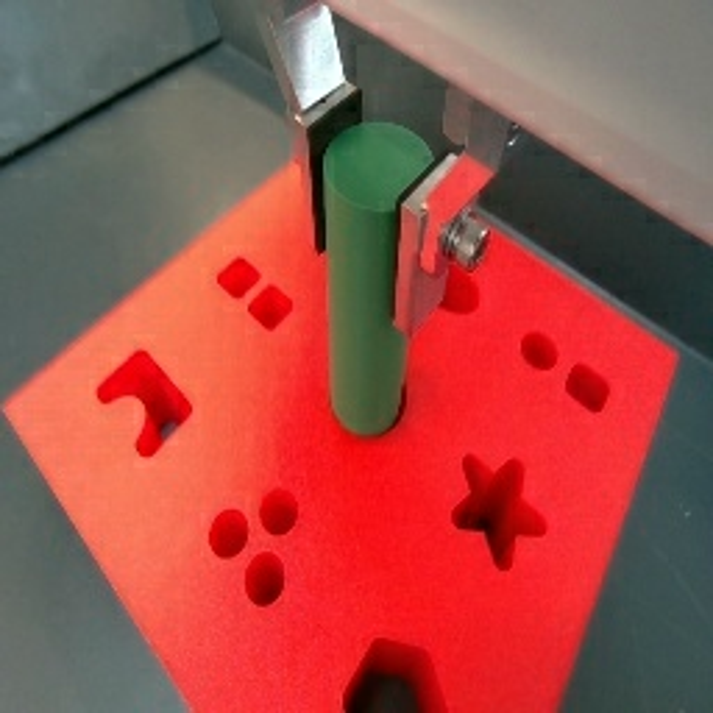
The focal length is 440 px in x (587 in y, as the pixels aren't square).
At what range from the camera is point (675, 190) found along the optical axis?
66 millimetres

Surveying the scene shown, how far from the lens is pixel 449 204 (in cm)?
10.8

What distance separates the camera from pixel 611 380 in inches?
8.10

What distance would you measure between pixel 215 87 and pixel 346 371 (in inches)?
13.69

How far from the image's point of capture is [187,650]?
0.486ft

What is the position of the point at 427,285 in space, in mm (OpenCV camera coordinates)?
(23, -16, 128)

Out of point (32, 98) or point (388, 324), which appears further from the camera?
point (32, 98)

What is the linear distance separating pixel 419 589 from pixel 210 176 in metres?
0.29

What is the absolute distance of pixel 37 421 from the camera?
0.19 m

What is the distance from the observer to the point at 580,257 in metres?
0.30

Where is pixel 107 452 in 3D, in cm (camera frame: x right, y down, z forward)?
(-10.2, 3.1, 18.2)

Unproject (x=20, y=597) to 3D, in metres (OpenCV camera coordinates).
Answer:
(-0.154, 0.085, 0.202)

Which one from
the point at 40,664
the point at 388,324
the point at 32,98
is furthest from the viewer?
the point at 32,98

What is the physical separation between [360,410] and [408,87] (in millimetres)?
238

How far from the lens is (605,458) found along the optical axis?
18.6 centimetres

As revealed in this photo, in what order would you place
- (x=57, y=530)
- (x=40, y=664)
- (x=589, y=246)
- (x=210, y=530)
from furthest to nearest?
(x=589, y=246) > (x=57, y=530) > (x=40, y=664) > (x=210, y=530)

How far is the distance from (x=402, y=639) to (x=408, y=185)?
11.4cm

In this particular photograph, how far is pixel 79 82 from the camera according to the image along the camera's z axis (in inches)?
15.08

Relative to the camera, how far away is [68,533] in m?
0.22

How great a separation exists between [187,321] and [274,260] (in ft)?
0.17

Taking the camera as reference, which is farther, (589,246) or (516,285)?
(589,246)

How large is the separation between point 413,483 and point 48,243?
0.973ft

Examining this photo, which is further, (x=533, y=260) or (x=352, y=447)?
(x=533, y=260)
